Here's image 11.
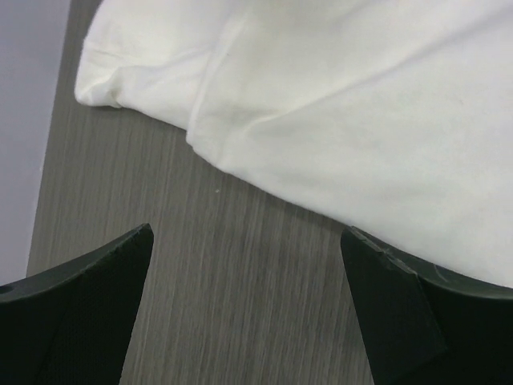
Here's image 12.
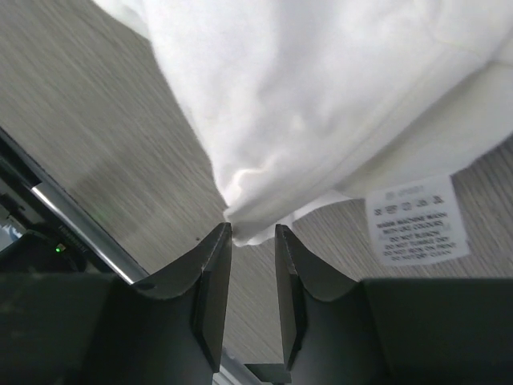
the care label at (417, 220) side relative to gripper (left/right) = right
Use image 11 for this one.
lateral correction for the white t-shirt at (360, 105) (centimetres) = 6 right
